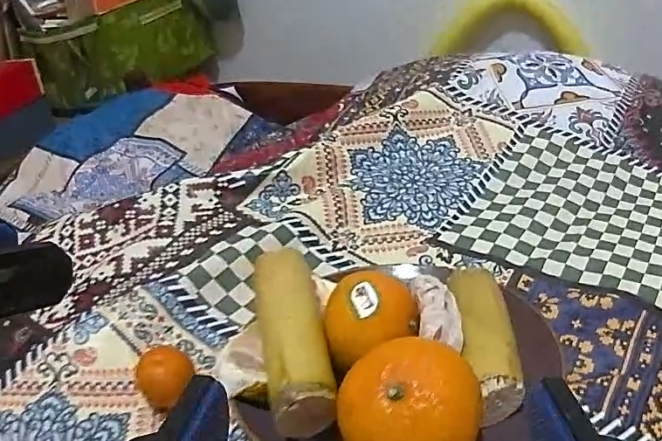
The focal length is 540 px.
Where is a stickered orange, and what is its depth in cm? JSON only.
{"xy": [371, 321], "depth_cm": 27.5}
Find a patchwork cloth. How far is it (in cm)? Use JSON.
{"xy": [610, 216], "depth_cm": 43.4}
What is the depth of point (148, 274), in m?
0.39
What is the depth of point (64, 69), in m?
1.45
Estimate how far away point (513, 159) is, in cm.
49.7
